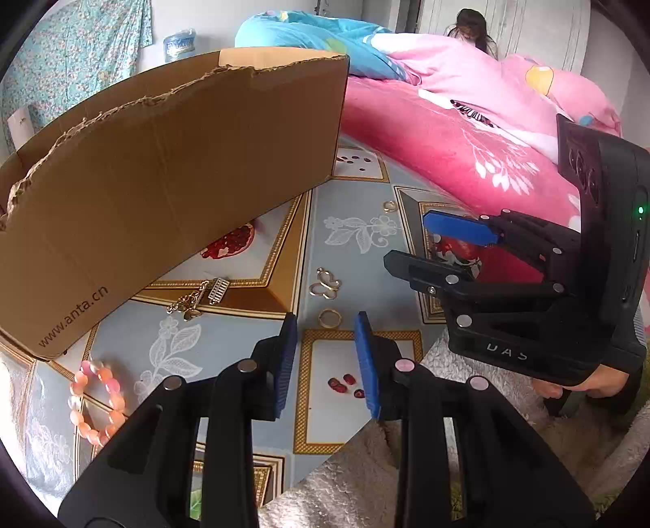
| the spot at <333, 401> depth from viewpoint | 0.107 m |
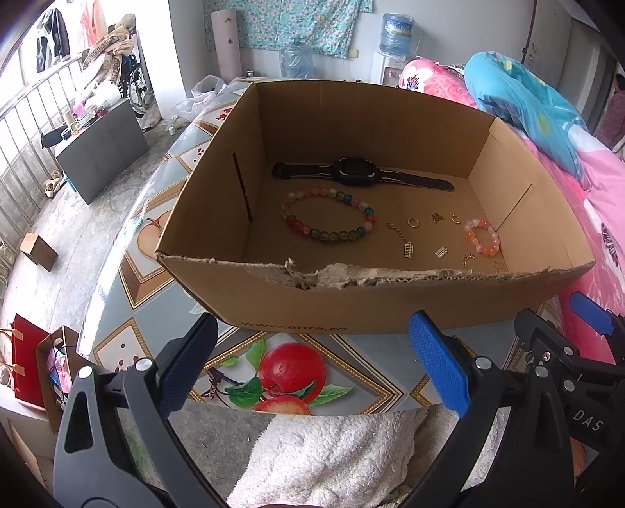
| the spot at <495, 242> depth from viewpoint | 0.227 m |
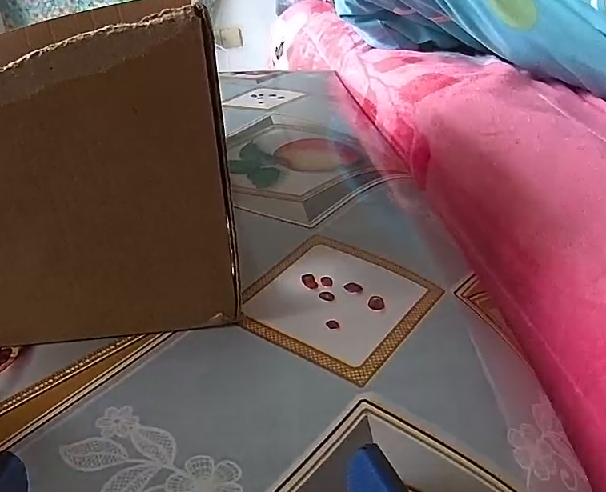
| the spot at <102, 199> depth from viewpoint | 0.144 m |
